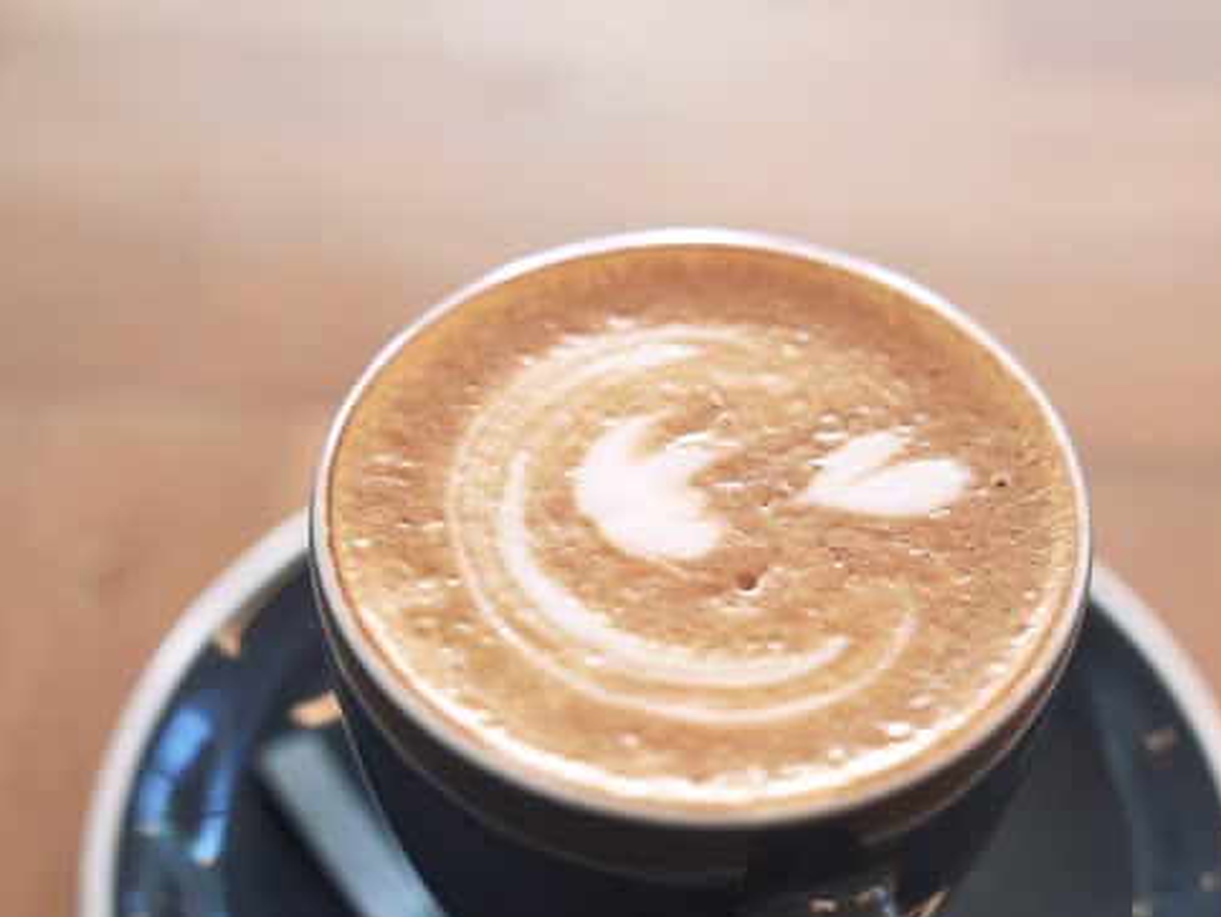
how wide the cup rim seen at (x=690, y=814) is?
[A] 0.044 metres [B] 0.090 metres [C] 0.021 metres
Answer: B
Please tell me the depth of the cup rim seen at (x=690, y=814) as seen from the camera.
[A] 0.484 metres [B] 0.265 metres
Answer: B
